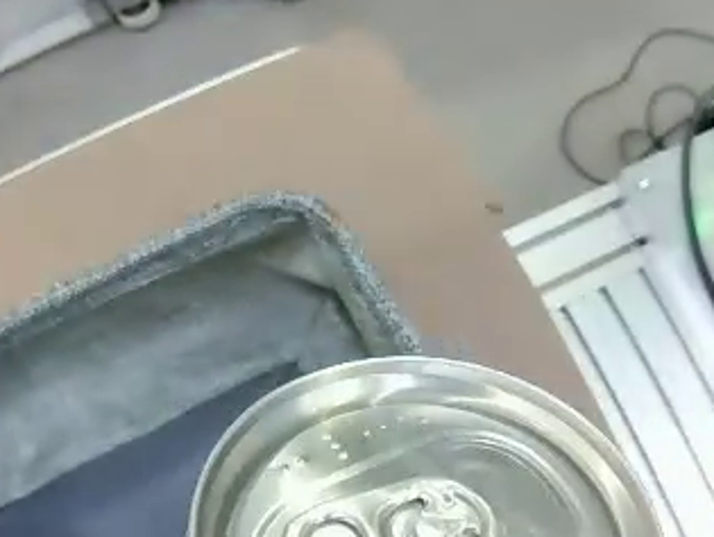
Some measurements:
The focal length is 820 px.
distance camera the point at (617, 155)
1: 7.08 m 2: 1.29 m 3: 4.01 m 4: 2.27 m
2

Give the depth of the point at (23, 7) relative to the camera.
1: 3.67 m 2: 1.42 m 3: 2.28 m 4: 0.88 m
2

Range to the point at (629, 73)?
1: 1.35 m 2: 0.71 m 3: 0.37 m
1

